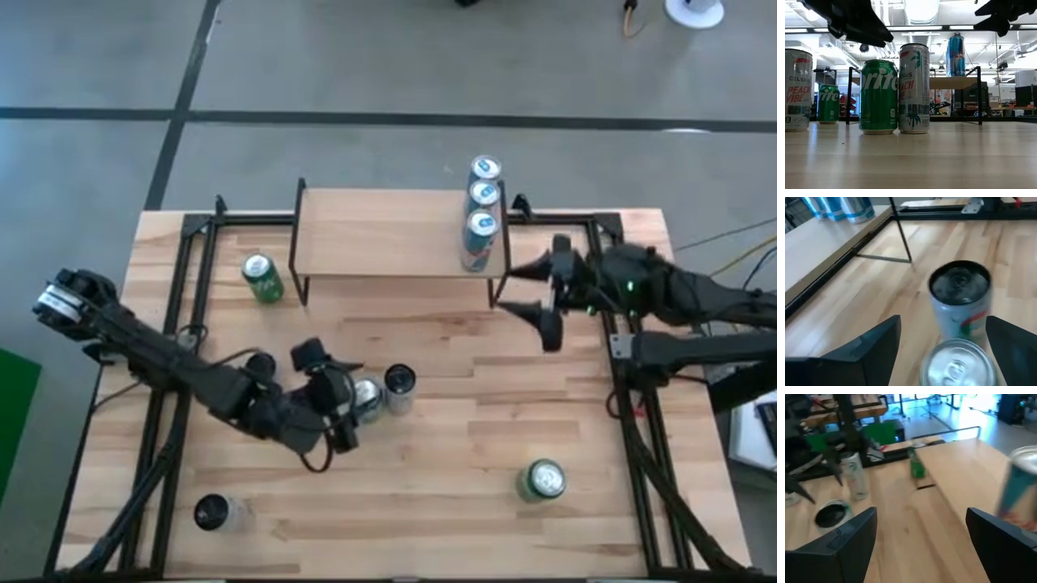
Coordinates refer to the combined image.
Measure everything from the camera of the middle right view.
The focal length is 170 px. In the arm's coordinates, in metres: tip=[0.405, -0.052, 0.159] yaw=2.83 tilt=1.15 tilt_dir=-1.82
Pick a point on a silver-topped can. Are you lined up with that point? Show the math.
Silver-topped can: pixel (957, 366)
Where the gripper would land if lowered straight down: (948, 352)
Error right in the image ≈ 0.006 m
Error up in the image ≈ -0.011 m
Image right, in the arm's axes = (cos(yaw), sin(yaw)) = (cos(2.83), sin(2.83)) = (-0.952, 0.307)
Image up, in the arm's axes = (-sin(yaw), cos(yaw)) = (-0.307, -0.952)
Move = error right · image right + error up · image up = 0.006 · (-0.952, 0.307) + (-0.011) · (-0.307, -0.952) = (-0.002, 0.012) m
Goal = tip + move = (0.405, -0.052) + (-0.002, 0.012) = (0.403, -0.040) m
Distance to move = √((-0.002)² + 0.012²) = 0.012 m
Lined up (within 0.02 m)? 0.012 < 0.02, so yes
